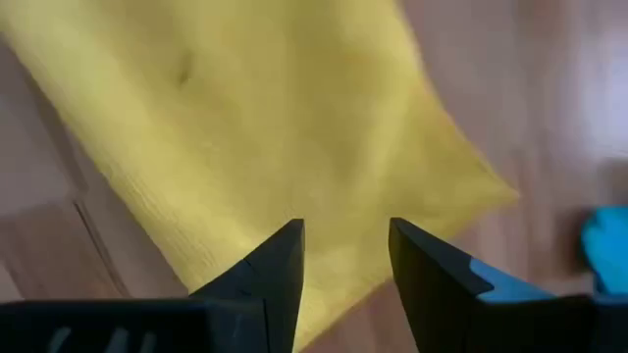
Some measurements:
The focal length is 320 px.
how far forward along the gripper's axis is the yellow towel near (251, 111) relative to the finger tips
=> around 5.2 cm
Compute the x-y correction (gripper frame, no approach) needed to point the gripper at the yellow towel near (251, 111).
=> left: 4.2 cm and up: 3.3 cm
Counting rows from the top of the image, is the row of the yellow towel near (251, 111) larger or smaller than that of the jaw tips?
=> smaller
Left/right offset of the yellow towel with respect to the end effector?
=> left: 4.2 cm
